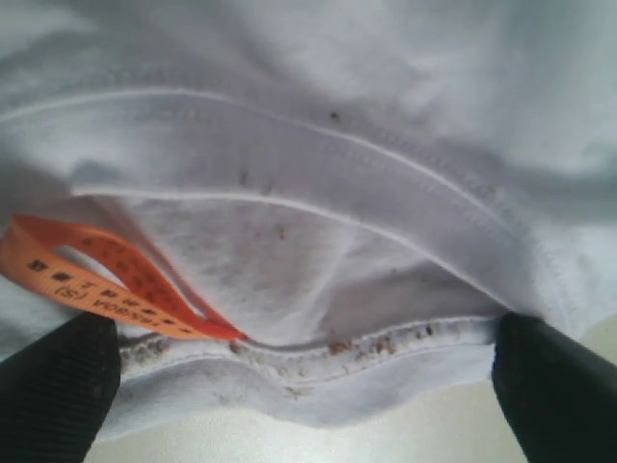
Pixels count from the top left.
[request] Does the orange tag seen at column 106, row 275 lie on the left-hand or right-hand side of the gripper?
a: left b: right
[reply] a
